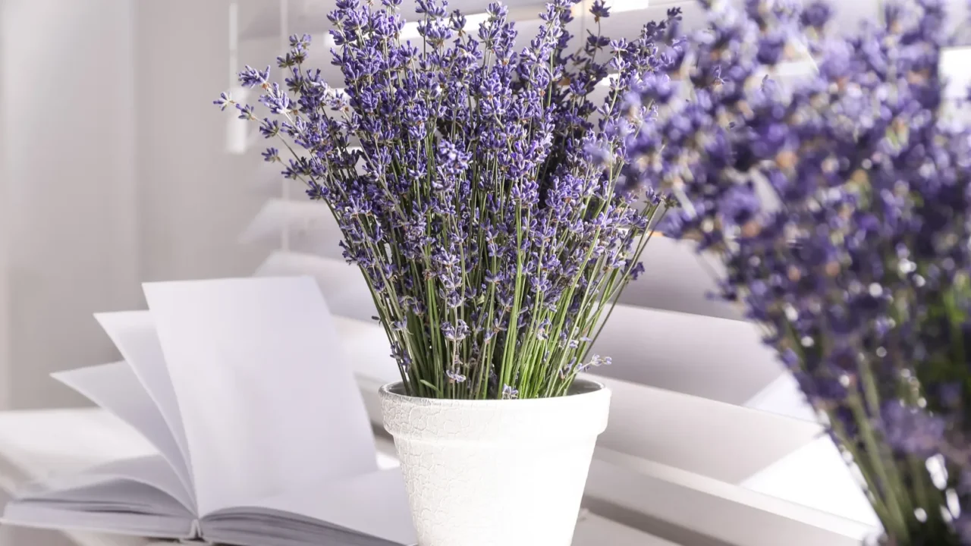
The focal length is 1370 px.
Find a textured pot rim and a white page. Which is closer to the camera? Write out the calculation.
Textured pot rim: at (498, 417), depth: about 69.1 cm
White page: at (259, 386), depth: about 91.2 cm
Compare the depths: 69.1 < 91.2
Closer: textured pot rim
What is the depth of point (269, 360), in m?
0.930
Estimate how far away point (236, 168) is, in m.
1.249
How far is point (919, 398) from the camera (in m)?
0.550
